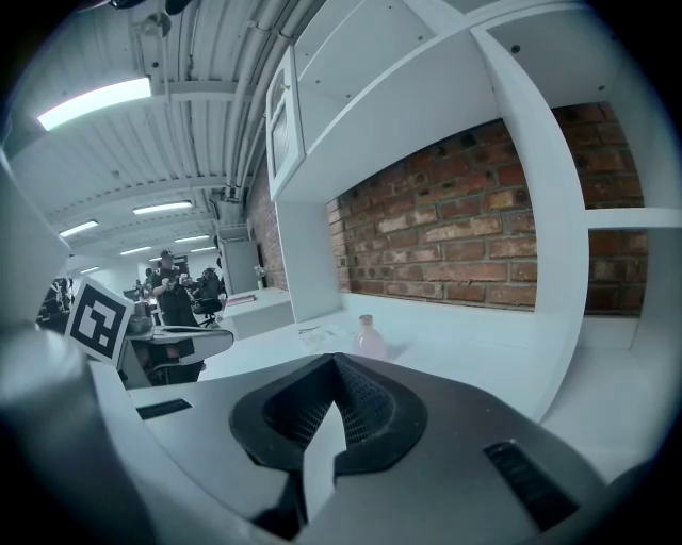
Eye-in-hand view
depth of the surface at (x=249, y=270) Estimated at 225.5 cm.
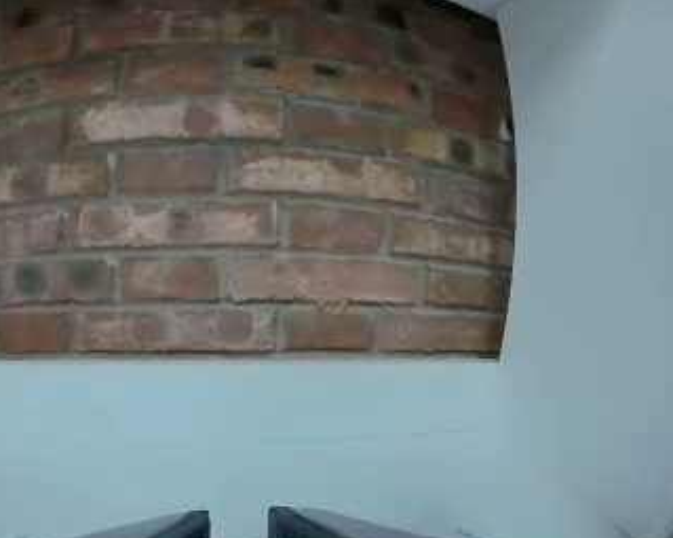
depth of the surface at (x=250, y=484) Estimated at 20.6 cm.
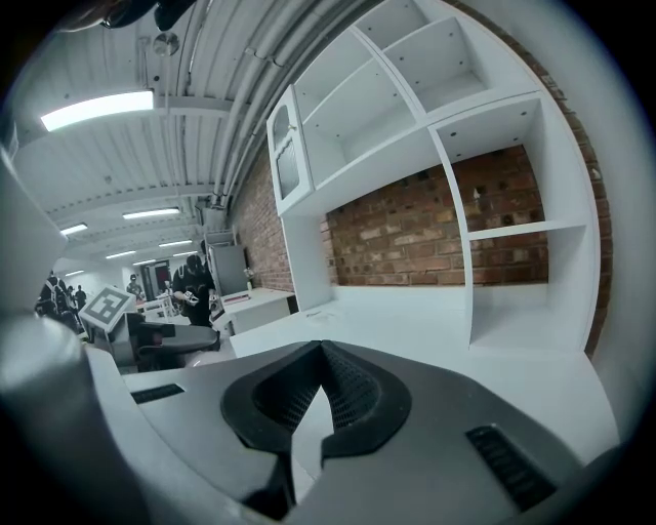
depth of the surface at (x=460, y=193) Estimated at 42.5 cm.
